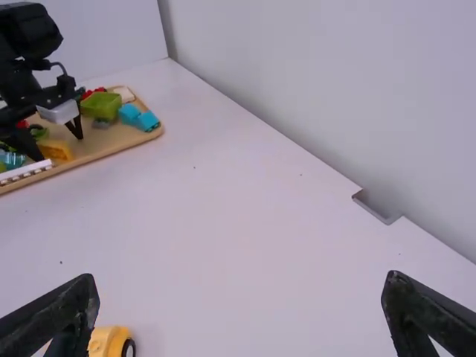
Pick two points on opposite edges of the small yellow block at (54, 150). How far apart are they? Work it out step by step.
Real size ≈ 3.2 cm
Edge pixels: (54, 158), (56, 140)
Size in pixels = √((56 - 54)² + (158 - 140)²) = 18 px
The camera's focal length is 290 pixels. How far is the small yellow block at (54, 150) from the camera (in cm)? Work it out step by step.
Depth = focal length · real size / size in pixels = 290 · 3.2 / 18 = 51.6 cm
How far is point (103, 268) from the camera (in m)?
0.35
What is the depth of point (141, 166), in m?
0.49
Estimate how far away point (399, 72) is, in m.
0.35
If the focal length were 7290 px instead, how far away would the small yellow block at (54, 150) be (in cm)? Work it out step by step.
Depth = focal length · real size / size in pixels = 7290 · 3.2 / 18 = 1296.0 cm
